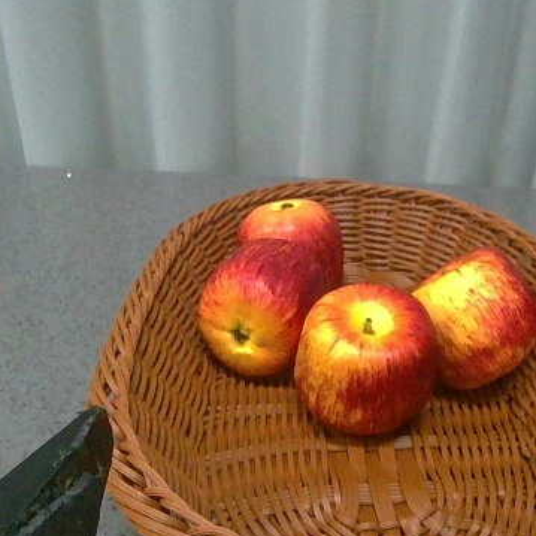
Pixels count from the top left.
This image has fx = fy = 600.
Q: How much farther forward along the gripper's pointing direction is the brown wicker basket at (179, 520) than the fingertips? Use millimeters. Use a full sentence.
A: The brown wicker basket at (179, 520) lies ahead of the gripper tips, along the gripper axis, by 46 mm.
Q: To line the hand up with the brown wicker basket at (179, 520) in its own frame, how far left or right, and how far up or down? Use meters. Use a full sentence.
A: The sideways and vertical offset from the gripper's axis to the brown wicker basket at (179, 520) is 0.045 m left and 0.083 m down.
